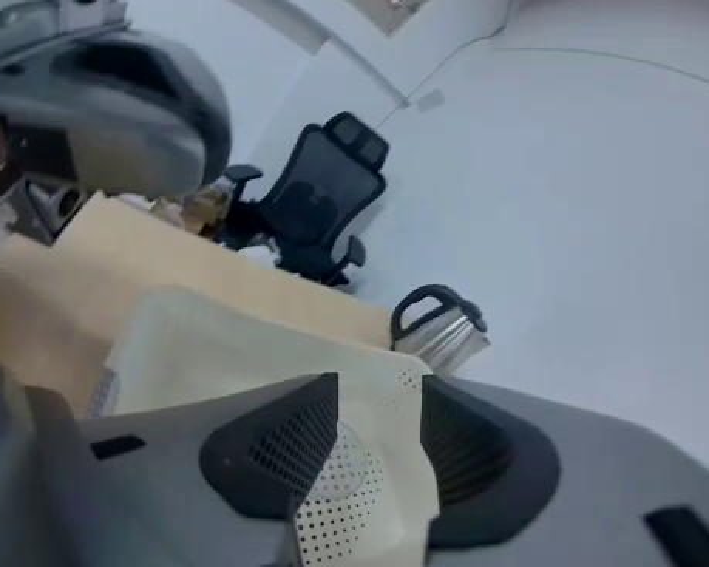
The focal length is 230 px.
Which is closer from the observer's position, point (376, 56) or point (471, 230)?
point (471, 230)

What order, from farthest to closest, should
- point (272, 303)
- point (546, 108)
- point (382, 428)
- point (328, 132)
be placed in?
point (328, 132) → point (546, 108) → point (272, 303) → point (382, 428)

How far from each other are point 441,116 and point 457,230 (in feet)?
2.58

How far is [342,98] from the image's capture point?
121.8 cm

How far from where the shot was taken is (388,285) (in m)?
1.03

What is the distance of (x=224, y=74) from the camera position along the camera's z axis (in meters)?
1.00

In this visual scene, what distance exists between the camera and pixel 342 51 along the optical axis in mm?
1022

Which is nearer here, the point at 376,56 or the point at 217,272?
the point at 217,272

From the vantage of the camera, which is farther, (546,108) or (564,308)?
(546,108)

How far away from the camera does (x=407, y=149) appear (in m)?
1.21

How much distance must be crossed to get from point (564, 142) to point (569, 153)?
5.5 cm

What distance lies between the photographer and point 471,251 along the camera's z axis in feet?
2.52

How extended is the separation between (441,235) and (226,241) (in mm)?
933

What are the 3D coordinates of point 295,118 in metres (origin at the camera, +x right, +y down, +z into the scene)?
(-0.389, -1.036, 1.262)

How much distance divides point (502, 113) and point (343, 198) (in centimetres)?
88.5

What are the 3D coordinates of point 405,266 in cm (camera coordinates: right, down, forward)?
(22.0, -7.3, 98.8)

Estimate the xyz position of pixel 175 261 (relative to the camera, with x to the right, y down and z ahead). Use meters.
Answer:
(-0.297, -0.031, 0.338)

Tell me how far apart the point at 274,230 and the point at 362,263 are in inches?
19.84

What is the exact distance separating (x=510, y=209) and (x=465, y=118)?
0.64 m

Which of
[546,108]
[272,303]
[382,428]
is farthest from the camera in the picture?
[546,108]

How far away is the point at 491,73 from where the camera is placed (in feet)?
2.87

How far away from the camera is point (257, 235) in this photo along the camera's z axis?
3.443 feet

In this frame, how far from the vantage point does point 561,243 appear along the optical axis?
54.0 centimetres
